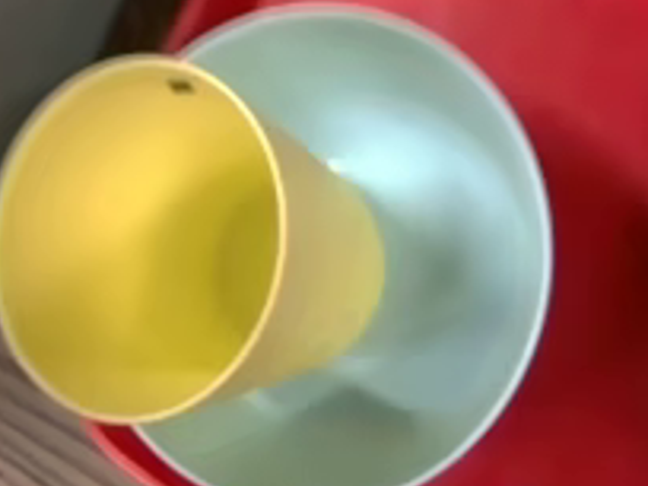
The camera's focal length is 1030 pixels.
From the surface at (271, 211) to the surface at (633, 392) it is 4.1 in.
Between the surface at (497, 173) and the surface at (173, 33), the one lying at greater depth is the surface at (173, 33).
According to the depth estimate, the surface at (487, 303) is 10.4 in from the camera.
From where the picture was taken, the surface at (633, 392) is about 10.3 in away.
